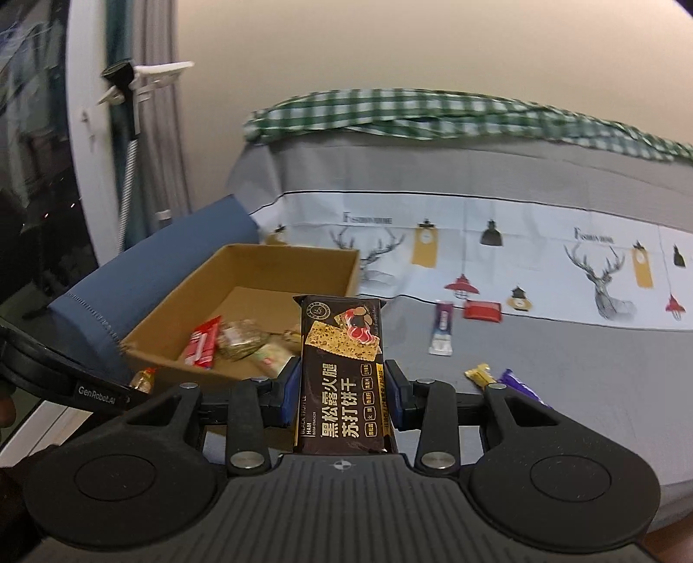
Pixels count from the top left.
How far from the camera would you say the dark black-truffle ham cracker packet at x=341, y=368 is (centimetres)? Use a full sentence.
Relative to the camera, the dark black-truffle ham cracker packet at x=341, y=368 sits at a depth of 12.5cm.

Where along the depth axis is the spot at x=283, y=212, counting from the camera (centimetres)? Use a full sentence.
In this image, the depth of the spot at x=283, y=212 is roughly 83.0cm.

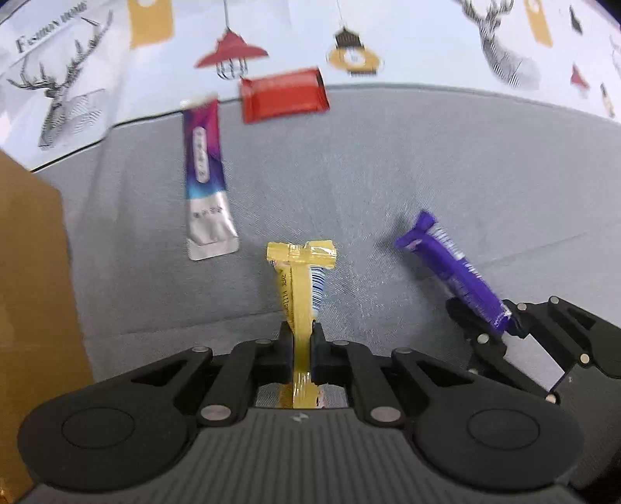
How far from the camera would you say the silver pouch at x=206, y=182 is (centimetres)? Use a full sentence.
Relative to the camera, the silver pouch at x=206, y=182 sits at a depth of 21.8cm.

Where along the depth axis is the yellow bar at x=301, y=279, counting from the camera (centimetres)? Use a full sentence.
In this image, the depth of the yellow bar at x=301, y=279 is roughly 15.0cm.

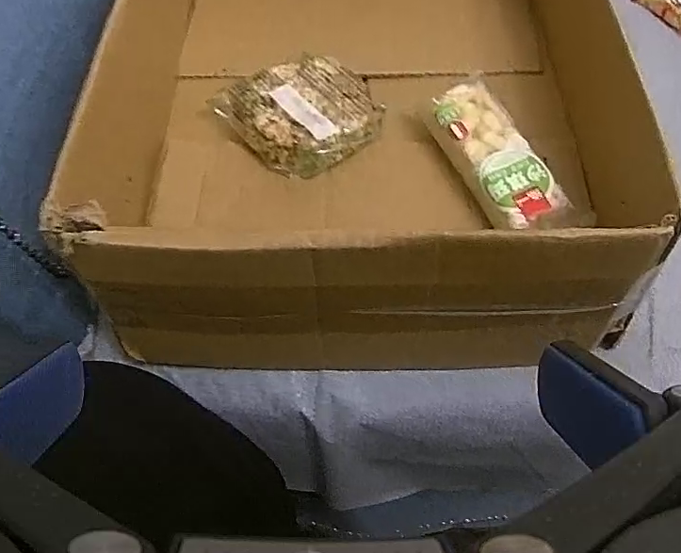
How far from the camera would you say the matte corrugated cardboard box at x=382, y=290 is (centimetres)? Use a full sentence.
Relative to the camera, the matte corrugated cardboard box at x=382, y=290 sits at a depth of 31.8cm.

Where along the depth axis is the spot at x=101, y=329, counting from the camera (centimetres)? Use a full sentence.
In this image, the depth of the spot at x=101, y=329 is roughly 40.3cm.

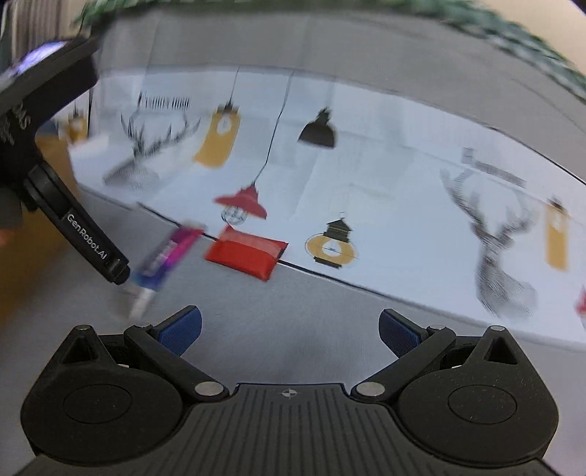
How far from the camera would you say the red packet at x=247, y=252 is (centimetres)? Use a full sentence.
Relative to the camera, the red packet at x=247, y=252 sits at a depth of 32.3cm.

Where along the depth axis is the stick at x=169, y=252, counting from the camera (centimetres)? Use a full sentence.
In this image, the depth of the stick at x=169, y=252 is roughly 31.1cm.

